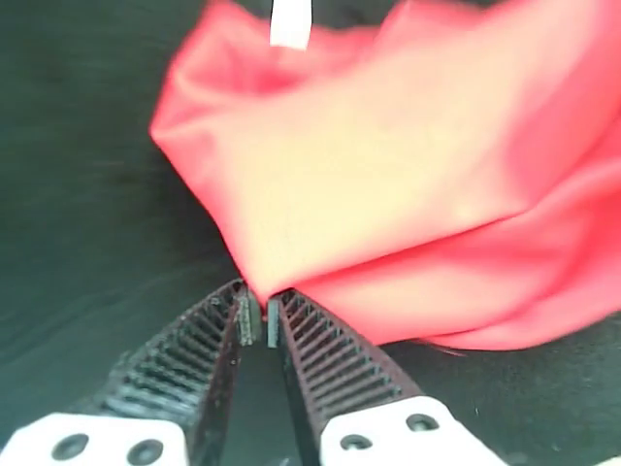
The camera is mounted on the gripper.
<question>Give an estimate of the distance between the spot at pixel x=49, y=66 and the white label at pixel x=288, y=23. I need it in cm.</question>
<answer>9.9 cm</answer>
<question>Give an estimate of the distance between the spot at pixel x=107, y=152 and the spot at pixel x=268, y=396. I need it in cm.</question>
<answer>12.6 cm</answer>
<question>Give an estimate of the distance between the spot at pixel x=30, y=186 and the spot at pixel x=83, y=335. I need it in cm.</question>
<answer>6.7 cm</answer>
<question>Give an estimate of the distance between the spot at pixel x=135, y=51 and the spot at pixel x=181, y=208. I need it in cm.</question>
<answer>6.6 cm</answer>
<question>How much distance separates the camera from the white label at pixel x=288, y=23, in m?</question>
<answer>0.175 m</answer>
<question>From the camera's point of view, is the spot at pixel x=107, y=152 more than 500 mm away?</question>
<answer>no</answer>
